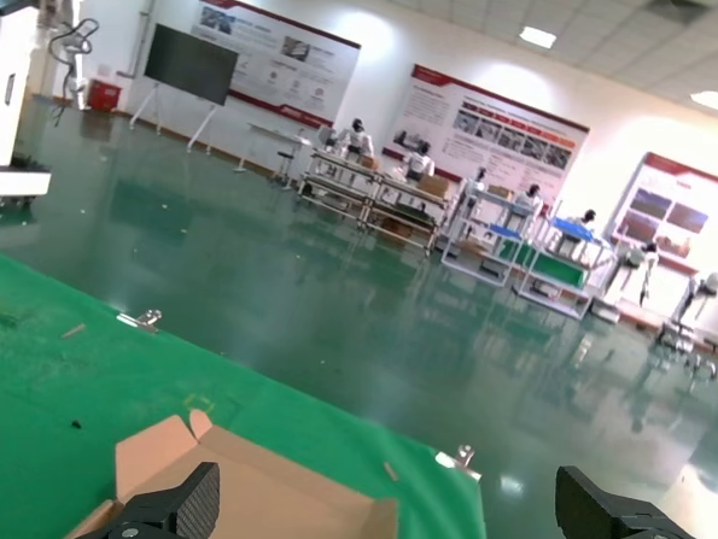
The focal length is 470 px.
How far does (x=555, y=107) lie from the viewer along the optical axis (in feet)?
21.877

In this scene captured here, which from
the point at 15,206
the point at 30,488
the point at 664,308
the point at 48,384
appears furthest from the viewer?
the point at 664,308

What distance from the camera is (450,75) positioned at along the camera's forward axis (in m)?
6.820

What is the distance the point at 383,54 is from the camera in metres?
6.858

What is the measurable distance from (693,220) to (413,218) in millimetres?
3893

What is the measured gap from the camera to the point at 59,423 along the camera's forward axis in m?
0.523

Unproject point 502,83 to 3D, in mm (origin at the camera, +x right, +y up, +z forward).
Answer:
(2045, 2648, 6729)

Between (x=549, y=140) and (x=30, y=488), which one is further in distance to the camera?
(x=549, y=140)

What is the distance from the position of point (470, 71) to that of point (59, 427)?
23.587ft

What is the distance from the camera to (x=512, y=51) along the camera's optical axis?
262.06 inches

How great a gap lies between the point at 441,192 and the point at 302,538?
237.19 inches

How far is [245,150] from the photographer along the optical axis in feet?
23.654

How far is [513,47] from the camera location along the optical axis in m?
6.639

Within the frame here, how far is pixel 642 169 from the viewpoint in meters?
6.514

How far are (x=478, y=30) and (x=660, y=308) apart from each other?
4636mm

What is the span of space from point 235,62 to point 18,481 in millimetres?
7462

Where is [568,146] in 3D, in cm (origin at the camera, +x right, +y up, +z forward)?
(297.8, 174.7, 668.9)

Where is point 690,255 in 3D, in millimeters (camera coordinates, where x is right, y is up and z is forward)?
(4594, 201, 6477)

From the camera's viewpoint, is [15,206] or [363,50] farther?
[363,50]

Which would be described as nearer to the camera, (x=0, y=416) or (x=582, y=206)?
(x=0, y=416)

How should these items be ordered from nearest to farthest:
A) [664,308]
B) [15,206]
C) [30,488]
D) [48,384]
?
[30,488] → [48,384] → [15,206] → [664,308]

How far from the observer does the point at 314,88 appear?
7053 millimetres

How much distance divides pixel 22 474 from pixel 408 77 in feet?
23.519
